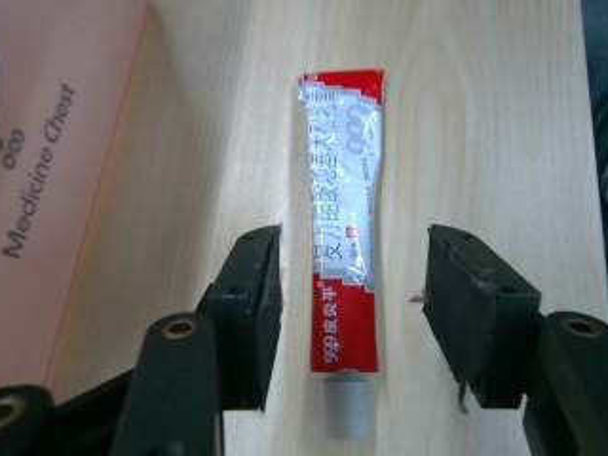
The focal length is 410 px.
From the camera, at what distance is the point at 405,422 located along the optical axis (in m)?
0.132

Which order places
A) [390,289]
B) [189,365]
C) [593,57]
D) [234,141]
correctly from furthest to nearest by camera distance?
[593,57]
[234,141]
[390,289]
[189,365]

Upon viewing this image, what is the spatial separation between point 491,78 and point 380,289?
0.324 ft

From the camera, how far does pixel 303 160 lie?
16.0 cm

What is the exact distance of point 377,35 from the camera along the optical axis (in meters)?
0.175

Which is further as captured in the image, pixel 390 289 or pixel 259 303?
pixel 390 289

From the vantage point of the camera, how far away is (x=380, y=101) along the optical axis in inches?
6.16

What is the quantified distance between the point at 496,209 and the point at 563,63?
0.073 meters

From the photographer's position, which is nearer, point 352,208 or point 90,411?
point 90,411

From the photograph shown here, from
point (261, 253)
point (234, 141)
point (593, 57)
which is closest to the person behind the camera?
point (261, 253)

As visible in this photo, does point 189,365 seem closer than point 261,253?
Yes

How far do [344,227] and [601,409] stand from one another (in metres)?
0.091

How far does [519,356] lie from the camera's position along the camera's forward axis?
0.218 ft

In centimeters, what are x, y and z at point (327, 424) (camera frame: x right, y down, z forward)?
(0.7, 5.8, 12.1)

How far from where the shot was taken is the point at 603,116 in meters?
0.245

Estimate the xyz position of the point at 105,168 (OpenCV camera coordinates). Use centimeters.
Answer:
(-7.8, -2.4, 16.5)

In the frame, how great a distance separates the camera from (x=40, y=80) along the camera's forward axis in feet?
0.395

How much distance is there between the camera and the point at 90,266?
154mm

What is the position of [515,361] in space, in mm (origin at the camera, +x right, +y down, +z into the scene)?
(35, 22, 67)

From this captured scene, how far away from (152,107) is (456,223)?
0.130m

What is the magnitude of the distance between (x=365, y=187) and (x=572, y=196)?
79 millimetres

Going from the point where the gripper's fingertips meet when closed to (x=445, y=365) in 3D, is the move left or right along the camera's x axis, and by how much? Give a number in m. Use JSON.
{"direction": "right", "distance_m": 0.033}

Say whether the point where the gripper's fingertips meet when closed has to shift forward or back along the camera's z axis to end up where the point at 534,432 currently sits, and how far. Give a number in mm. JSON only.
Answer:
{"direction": "back", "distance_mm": 49}

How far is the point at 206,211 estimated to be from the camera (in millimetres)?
157

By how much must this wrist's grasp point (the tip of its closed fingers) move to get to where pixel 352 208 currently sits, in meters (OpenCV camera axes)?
(0.002, -0.014, 0.023)

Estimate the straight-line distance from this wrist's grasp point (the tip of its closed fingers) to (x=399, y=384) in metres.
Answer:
0.053

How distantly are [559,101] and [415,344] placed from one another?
11.3 cm
